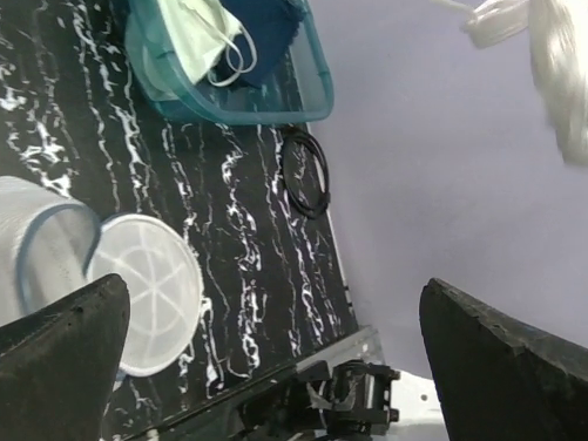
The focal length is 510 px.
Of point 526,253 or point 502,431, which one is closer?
point 502,431

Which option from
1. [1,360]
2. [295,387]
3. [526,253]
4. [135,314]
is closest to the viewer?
[1,360]

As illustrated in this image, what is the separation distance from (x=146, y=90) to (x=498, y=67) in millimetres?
522

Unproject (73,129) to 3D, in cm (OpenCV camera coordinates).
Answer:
(-21.4, -8.8, 48.7)

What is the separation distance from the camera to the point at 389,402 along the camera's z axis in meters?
0.573

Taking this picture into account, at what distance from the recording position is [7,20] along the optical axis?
1.491 ft

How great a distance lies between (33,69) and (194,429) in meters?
0.390

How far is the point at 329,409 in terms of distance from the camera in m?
0.603

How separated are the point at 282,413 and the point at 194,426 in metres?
0.145

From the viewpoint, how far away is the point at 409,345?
2.867 ft

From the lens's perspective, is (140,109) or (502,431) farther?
(140,109)

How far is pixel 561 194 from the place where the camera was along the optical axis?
732 mm

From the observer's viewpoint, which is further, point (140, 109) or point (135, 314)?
point (140, 109)

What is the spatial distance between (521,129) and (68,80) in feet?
2.024

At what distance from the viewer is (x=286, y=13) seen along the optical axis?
0.729 meters

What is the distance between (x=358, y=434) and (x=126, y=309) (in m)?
0.486

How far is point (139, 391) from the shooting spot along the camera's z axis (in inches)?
18.85

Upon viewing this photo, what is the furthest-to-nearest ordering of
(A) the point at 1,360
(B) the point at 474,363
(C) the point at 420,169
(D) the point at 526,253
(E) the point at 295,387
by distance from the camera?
(C) the point at 420,169, (D) the point at 526,253, (E) the point at 295,387, (B) the point at 474,363, (A) the point at 1,360

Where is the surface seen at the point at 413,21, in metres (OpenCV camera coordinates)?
(0.196, -0.325, 0.836)

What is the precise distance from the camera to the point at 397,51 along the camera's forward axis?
85.2cm

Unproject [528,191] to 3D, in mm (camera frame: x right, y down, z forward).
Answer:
(346, -42, 754)

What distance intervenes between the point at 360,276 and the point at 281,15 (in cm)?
44.9

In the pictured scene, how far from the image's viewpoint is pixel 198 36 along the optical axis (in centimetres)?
62.3
